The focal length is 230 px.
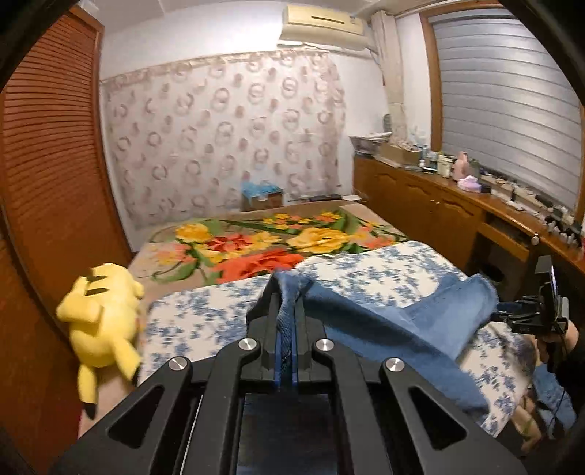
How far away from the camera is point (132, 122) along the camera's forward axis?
137.4 centimetres

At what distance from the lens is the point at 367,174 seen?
1.963 m

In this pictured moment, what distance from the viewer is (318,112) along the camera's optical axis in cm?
180.1

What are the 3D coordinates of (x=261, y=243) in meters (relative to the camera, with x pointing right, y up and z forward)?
(-0.124, 0.011, 1.099)

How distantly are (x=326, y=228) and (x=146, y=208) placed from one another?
1598mm

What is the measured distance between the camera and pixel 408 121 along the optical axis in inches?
65.63

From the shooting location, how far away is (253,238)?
1147mm

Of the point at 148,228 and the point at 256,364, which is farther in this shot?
the point at 148,228

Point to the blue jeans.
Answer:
[395,321]

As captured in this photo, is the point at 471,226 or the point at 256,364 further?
the point at 471,226

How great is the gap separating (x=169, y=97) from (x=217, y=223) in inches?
48.41

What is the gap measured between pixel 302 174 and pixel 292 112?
591 mm

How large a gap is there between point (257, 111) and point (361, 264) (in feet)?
5.680

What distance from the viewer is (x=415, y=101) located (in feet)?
4.910

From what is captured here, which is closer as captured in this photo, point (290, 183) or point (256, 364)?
point (256, 364)

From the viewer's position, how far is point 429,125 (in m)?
1.463

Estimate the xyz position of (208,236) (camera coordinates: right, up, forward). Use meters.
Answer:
(-0.418, 0.046, 1.169)

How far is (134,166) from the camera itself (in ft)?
5.080
